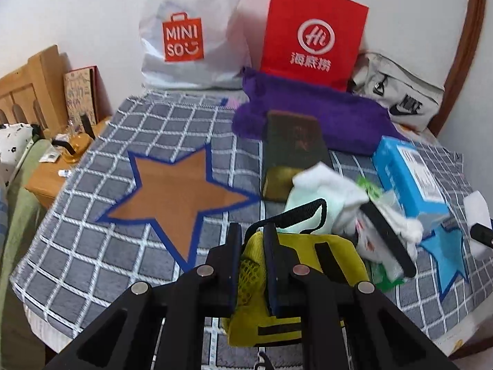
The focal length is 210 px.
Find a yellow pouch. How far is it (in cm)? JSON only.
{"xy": [304, 248], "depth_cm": 11.7}
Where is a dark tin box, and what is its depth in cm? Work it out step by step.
Location: (294, 146)
Endpoints: (263, 156), (329, 158)
Apparent span = √((329 − 263)² + (158 − 156)²) = 66 px
True span ≈ 7.8 cm
Distance = focal length × true span ÷ apparent span = 210 × 7.8 ÷ 66 = 24.8 cm
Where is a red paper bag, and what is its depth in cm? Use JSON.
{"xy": [313, 39], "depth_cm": 39.3}
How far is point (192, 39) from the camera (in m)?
0.329
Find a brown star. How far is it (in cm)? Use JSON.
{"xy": [182, 202], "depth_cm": 24.3}
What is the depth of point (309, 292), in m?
0.063
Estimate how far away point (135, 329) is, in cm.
4.3
